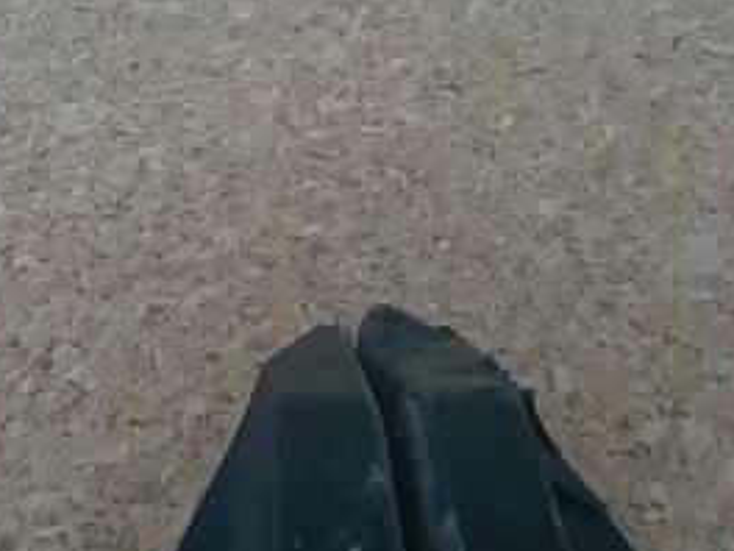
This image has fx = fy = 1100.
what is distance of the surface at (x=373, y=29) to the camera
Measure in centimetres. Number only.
14.1

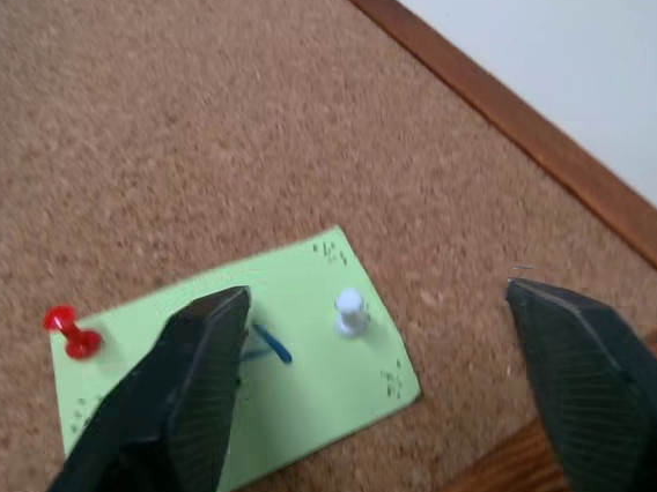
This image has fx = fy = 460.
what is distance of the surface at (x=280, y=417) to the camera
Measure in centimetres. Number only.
9.8

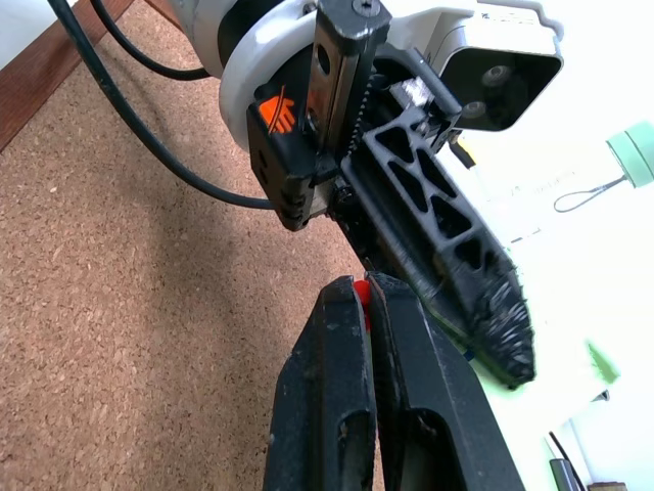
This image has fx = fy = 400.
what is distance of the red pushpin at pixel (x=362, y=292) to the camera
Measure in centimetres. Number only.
8.5

